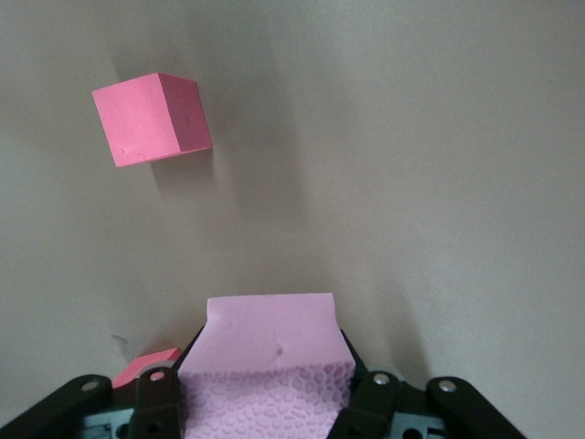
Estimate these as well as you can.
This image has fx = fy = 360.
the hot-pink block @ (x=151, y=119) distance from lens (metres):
0.264
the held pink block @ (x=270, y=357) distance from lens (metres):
0.127
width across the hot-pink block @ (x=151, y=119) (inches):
3.2
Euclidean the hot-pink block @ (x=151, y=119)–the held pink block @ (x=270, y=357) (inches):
8.3
